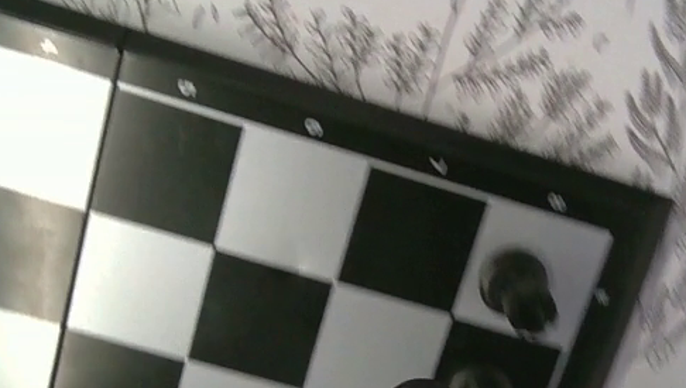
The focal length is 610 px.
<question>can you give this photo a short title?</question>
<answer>corner of a chessboard</answer>
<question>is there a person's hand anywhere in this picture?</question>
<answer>no, no hand in view</answer>
<question>I'm wondering how far the board near column 154, row 219 is from the spot at column 198, row 30. Report lengths in centimetres.</question>
<answer>They're about 5.1 centimetres apart.</answer>
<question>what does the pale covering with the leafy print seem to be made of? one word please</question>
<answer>fabric</answer>
<question>Checking: how far is the board near column 154, row 219 from my camera right now? Report lengths in centimetres.</question>
<answer>I'd say 15.8 centimetres.</answer>
<question>Quick one: depth of the spot at column 395, row 346? Report lengths in centimetres.</question>
<answer>That's 15.6 centimetres.</answer>
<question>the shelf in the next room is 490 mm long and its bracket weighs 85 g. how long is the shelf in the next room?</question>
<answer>the shelf in the next room is 490 mm long.</answer>
